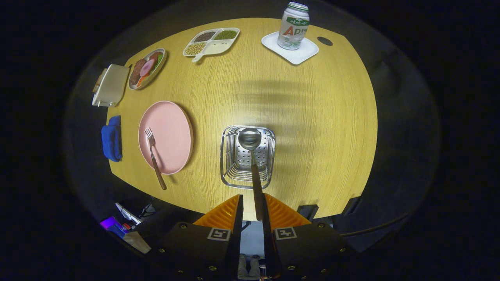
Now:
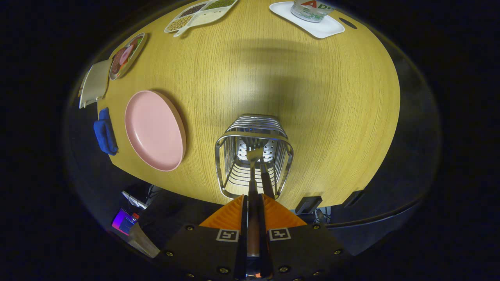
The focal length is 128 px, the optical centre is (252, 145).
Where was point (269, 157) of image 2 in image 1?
[262, 162]
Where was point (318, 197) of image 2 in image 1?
[314, 205]
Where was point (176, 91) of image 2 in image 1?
[190, 107]
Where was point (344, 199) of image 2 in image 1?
[342, 207]
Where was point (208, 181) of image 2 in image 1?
[208, 189]
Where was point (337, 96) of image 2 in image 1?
[313, 109]
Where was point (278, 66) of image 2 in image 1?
[267, 91]
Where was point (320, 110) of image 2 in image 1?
[300, 121]
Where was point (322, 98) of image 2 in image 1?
[301, 112]
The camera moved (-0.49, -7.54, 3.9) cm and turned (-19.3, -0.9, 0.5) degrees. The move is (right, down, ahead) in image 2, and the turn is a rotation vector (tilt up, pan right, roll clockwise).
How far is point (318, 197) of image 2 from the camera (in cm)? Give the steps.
In image 1: (314, 205)
Lens distortion: too large to triangulate
Depth by eye ≈ 27.9 cm
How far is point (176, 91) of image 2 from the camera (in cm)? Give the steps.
In image 1: (190, 107)
Lens distortion: too large to triangulate
Depth by eye ≈ 20.3 cm
